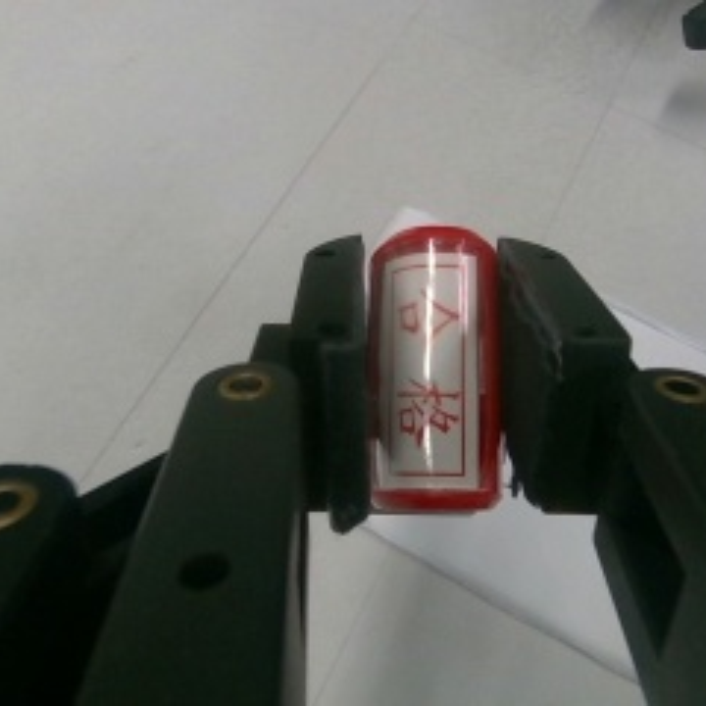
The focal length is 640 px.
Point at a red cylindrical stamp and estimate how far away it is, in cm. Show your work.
Location: (433, 366)
Edge pixels: (435, 225), (435, 513)
Size in pixels = 513 - 225 = 288 px
Real size ≈ 4.7 cm
Depth = focal length × real size / size in pixels = 640 × 4.7 / 288 = 10.4 cm
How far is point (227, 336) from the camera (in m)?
0.213
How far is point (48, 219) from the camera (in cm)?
22.5
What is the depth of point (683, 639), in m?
0.064
